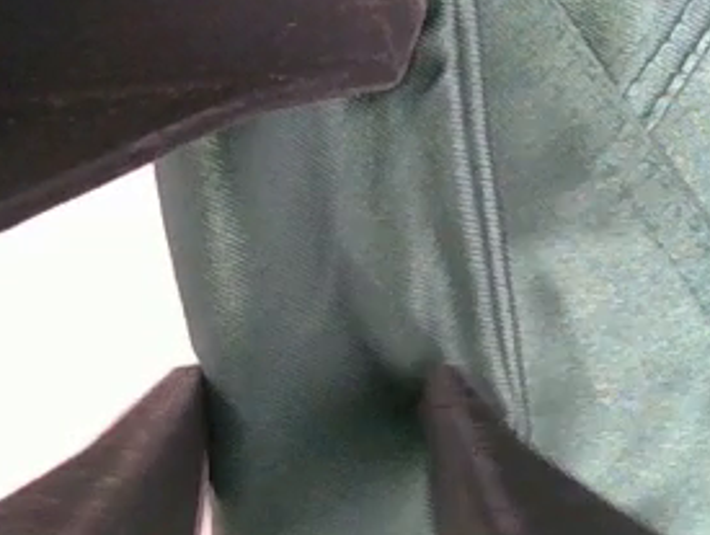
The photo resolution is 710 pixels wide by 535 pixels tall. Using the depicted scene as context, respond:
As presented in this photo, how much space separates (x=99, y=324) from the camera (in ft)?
0.490

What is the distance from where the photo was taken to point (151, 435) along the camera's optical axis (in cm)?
11.6

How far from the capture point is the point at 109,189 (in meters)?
0.145

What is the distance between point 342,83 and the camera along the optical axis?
0.115 metres

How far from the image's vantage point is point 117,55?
0.089m

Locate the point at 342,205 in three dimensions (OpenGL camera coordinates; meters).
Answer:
(-0.002, 0.008, -0.139)

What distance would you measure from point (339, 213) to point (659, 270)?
4.9 centimetres

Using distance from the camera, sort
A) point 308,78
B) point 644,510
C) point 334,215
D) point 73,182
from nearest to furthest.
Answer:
point 73,182
point 308,78
point 334,215
point 644,510

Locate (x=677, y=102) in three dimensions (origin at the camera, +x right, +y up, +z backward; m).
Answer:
(0.045, 0.023, -0.142)

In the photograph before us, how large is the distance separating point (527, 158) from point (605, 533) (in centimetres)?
6.8

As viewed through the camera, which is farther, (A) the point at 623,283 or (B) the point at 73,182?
(A) the point at 623,283

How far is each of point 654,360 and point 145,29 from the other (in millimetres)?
97

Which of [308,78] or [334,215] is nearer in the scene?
[308,78]

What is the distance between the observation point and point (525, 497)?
0.094 m

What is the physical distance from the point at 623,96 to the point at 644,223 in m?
0.019

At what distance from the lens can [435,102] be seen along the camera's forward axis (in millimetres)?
137

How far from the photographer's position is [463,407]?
0.409 feet

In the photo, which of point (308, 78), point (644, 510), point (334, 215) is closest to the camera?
point (308, 78)

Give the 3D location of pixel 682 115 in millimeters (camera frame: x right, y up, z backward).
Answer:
(46, 22, -143)

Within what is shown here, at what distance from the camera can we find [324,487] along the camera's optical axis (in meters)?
0.146

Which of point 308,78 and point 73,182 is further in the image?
point 308,78

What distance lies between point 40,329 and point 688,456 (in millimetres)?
101

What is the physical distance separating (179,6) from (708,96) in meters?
0.083
